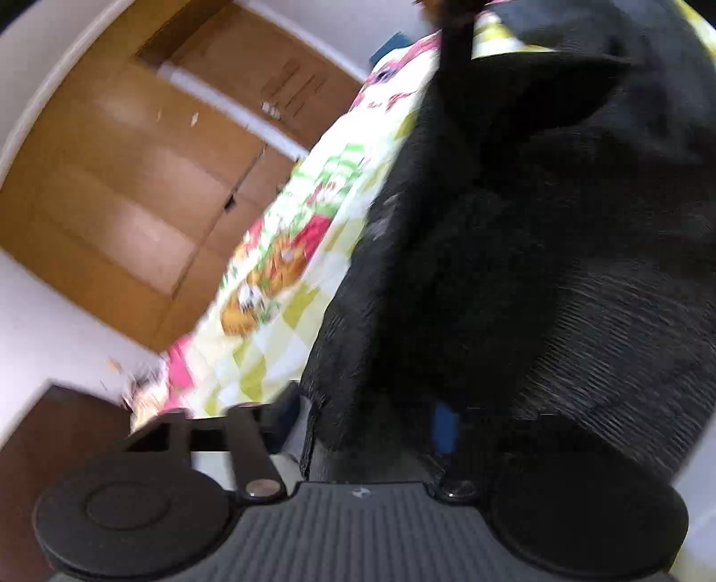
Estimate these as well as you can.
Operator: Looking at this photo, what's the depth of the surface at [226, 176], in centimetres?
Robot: 201.4 centimetres
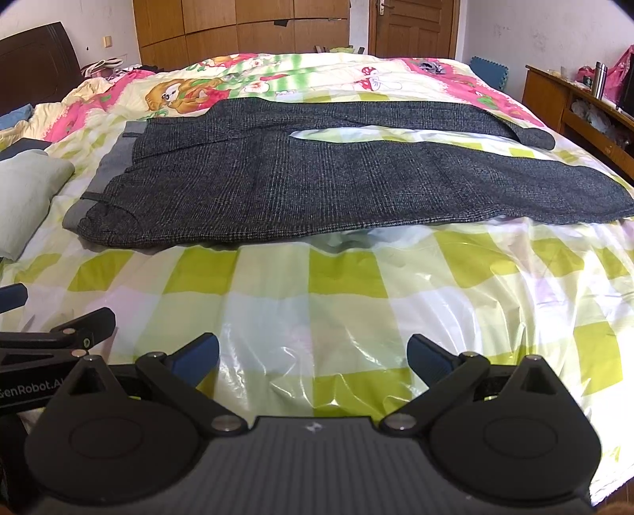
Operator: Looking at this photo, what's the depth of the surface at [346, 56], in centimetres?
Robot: 89.3 centimetres
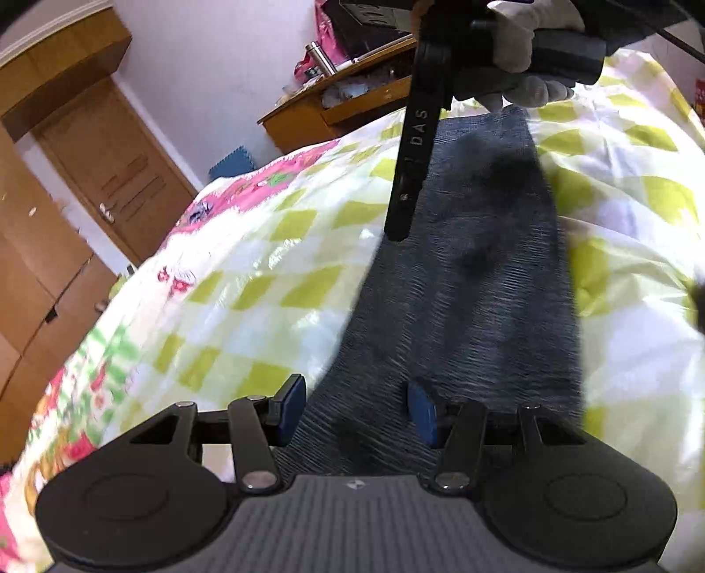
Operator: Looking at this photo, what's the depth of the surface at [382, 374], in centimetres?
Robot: 21.2 centimetres
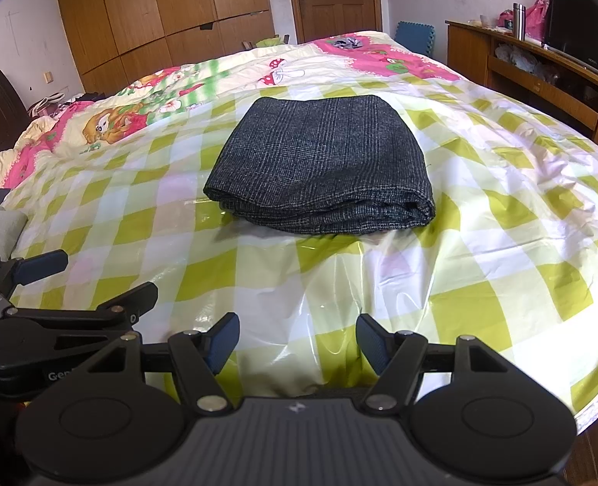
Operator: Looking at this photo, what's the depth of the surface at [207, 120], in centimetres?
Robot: 50.9 centimetres
